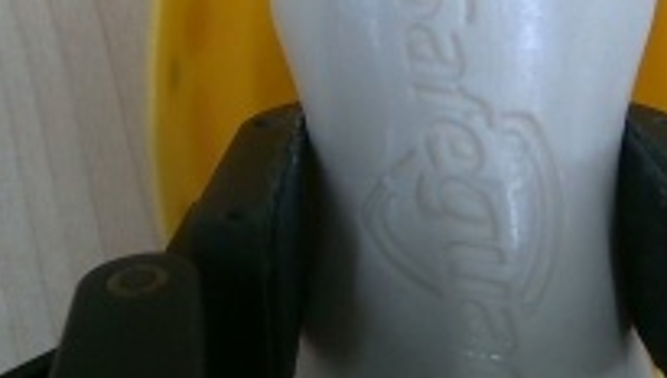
the depth at the spot at (466, 102)? I need it in centimeters. Format: JSON Answer: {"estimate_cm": 7.6}
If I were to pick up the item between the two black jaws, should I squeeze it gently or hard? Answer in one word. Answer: Gently
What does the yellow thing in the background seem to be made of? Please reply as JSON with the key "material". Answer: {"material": "plastic"}
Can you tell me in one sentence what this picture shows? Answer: A black gripper holds a pale, waisted bar of Safeguard soap over a yellow object on a light wood-grain surface.
